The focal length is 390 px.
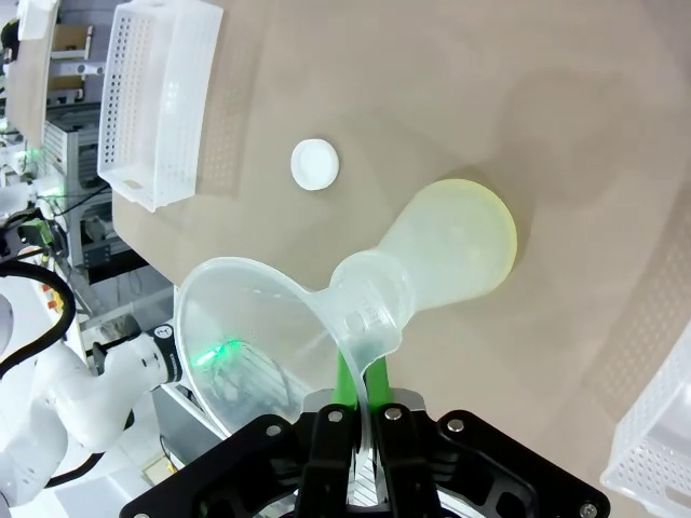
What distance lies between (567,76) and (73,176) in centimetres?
162.2

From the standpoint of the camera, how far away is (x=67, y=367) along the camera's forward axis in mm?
566

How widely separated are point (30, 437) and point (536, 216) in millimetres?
818

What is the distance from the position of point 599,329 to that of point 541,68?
222 mm

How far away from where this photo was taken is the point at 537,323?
0.316 metres

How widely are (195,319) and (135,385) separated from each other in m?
0.578

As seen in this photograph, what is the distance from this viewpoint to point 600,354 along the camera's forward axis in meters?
0.288

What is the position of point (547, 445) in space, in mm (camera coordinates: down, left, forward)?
(182, -203, 333)

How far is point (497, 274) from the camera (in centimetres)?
30.9

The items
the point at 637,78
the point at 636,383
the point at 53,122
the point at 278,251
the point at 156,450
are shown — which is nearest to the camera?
the point at 637,78

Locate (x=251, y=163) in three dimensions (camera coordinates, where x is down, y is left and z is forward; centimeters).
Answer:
(-12.3, 11.6, 45.2)

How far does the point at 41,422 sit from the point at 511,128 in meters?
0.814

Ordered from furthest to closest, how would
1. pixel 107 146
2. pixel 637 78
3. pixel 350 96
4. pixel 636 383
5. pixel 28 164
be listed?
pixel 28 164
pixel 107 146
pixel 350 96
pixel 636 383
pixel 637 78

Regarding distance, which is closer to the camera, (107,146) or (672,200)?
(672,200)

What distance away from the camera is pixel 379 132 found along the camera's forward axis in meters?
0.353

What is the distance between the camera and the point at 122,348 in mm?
659

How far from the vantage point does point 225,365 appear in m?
0.196

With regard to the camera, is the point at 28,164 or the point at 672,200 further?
the point at 28,164

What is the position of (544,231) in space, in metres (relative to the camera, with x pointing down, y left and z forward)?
(-0.028, -0.162, 0.295)

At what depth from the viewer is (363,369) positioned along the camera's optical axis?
0.445 ft

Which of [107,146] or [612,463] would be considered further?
[107,146]

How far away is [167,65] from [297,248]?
0.275 m

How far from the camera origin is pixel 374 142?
0.359 metres
